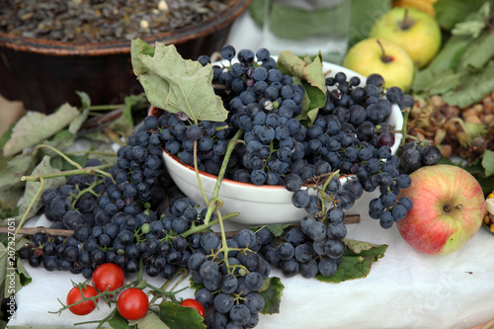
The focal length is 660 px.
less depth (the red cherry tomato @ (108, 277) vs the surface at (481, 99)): The red cherry tomato @ (108, 277)
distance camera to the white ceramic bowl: 55.8 cm
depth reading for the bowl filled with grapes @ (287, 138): 54.9 cm
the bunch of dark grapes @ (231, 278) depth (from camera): 51.8 cm
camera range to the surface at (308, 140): 58.6 cm
